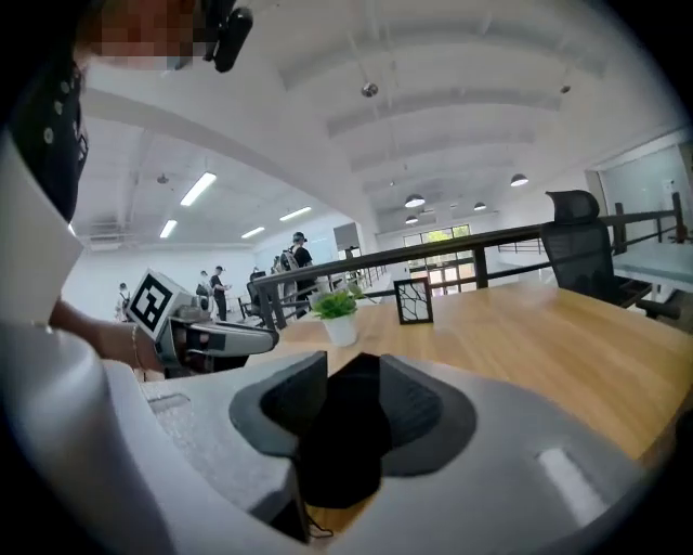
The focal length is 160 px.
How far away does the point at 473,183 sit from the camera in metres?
4.425

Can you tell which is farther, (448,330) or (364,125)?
(364,125)

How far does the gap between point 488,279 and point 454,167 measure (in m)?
5.070

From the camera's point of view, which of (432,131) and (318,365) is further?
(432,131)

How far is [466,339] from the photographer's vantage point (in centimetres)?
33.9

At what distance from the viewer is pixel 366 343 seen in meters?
0.459

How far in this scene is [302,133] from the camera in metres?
1.951

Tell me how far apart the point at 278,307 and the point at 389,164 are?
4.379 metres

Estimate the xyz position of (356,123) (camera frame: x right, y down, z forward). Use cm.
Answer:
(13.6, -292.3, 253.0)

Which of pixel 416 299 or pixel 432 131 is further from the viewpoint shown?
pixel 432 131

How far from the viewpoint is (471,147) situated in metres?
3.062

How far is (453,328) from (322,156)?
315.1 centimetres

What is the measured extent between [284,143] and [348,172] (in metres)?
2.456

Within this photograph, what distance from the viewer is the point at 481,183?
4.359 meters

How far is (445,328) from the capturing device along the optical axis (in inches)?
16.71

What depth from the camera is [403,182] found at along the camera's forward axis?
15.006 ft

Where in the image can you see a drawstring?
[317,529]

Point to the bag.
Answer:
(347,433)

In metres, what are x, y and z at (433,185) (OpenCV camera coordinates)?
(2.789, -2.906, 4.735)
